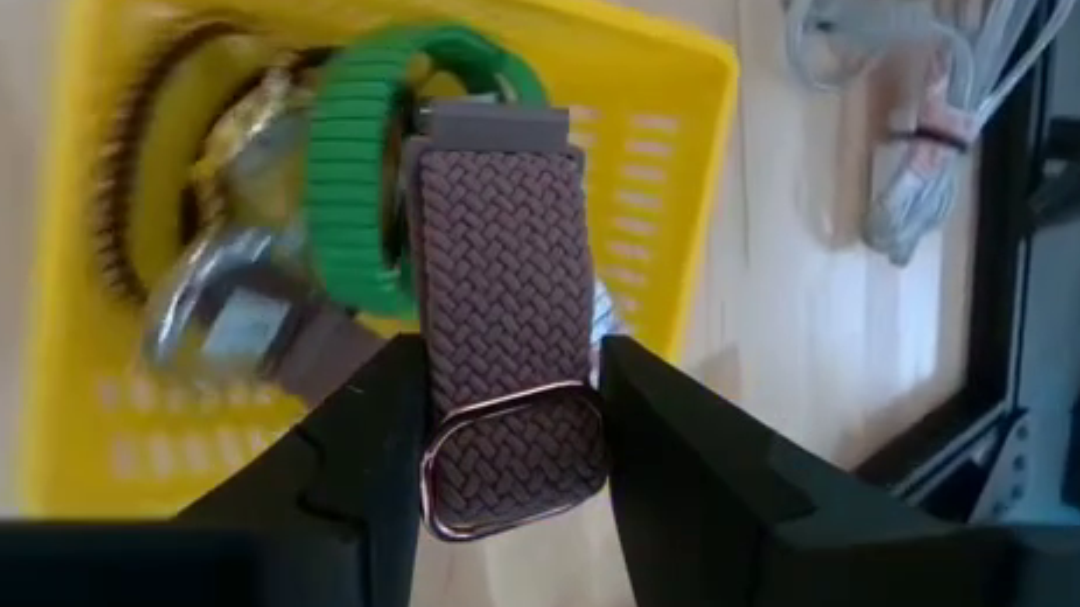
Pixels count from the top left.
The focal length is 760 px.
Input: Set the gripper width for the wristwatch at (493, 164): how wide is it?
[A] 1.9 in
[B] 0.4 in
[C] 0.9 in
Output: [C] 0.9 in
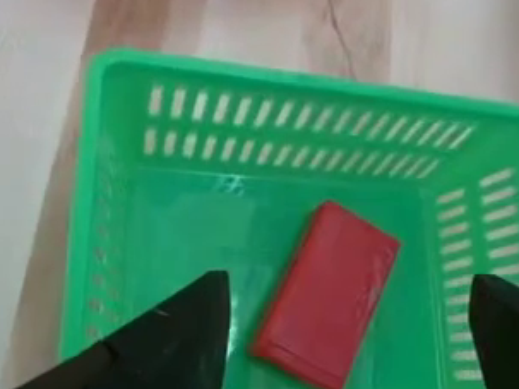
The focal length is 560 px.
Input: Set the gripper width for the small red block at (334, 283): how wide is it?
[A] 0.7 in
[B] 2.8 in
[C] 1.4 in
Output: [C] 1.4 in
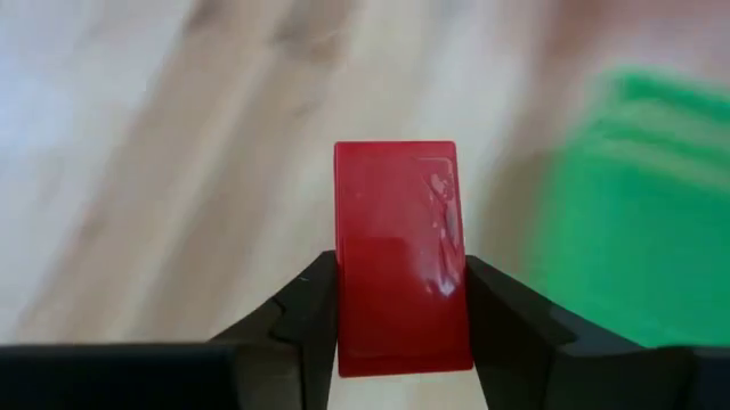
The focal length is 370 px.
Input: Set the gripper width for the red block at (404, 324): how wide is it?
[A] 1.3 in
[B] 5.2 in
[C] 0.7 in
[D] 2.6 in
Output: [A] 1.3 in
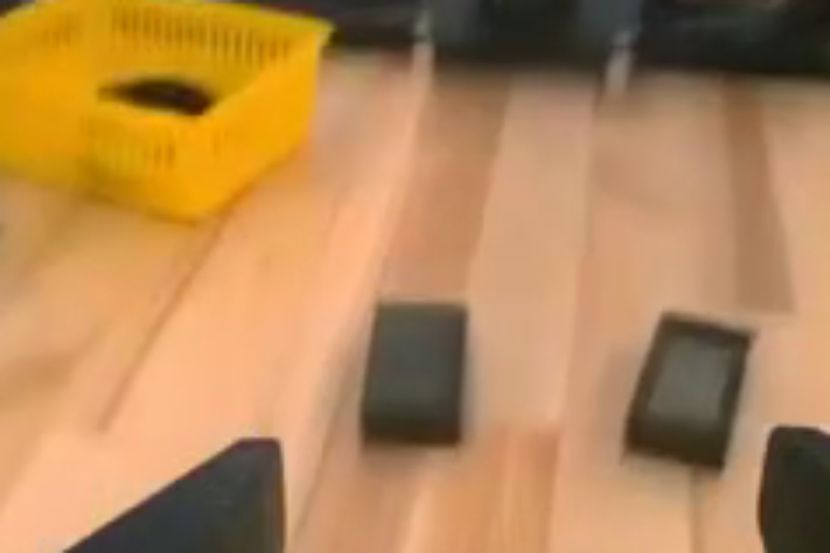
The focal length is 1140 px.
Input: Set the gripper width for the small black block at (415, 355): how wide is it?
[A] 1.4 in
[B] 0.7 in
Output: [A] 1.4 in
